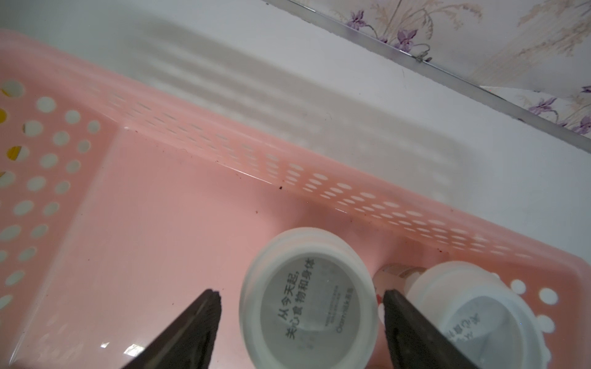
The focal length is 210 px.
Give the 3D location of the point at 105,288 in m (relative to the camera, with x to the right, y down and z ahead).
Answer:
(-0.145, 0.075, 0.158)

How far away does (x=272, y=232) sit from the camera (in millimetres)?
176

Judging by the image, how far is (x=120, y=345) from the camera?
15.4 cm

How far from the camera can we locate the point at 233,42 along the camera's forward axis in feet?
0.68

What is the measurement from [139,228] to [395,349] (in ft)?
0.61

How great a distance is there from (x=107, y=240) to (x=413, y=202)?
21.9cm

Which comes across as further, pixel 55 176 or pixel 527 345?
pixel 55 176

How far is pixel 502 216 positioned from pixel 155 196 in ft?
1.07

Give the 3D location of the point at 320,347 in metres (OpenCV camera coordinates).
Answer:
(0.012, 0.071, 0.096)

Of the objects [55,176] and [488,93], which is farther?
[488,93]

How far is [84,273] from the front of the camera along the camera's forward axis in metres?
0.16

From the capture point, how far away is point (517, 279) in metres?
0.14

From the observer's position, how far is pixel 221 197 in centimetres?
17.6

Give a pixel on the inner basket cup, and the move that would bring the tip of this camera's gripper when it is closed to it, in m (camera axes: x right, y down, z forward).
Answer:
(307, 300), offset (0.005, 0.001, 0.003)

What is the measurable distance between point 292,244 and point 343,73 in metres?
0.18

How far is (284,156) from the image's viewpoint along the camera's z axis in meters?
0.11

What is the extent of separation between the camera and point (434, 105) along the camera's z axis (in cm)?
22.1

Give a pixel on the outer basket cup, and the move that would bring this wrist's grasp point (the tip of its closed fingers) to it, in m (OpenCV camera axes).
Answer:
(473, 315), offset (0.091, 0.013, 0.011)

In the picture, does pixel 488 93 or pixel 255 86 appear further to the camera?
pixel 488 93
